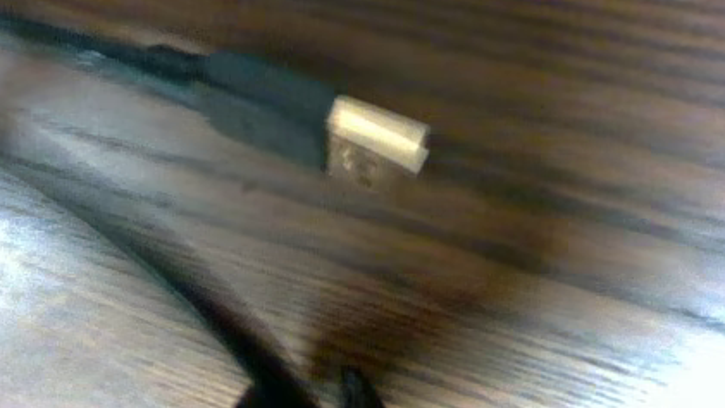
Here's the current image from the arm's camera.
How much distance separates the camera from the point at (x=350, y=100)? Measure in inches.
3.3 inches.

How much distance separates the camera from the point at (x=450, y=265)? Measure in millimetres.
90 millimetres.

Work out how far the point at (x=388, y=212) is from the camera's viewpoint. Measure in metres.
0.090 metres.

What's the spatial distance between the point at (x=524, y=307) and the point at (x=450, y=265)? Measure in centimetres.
1.3 centimetres.

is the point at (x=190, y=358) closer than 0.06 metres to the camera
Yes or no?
No.

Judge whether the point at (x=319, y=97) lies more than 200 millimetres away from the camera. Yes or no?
No.

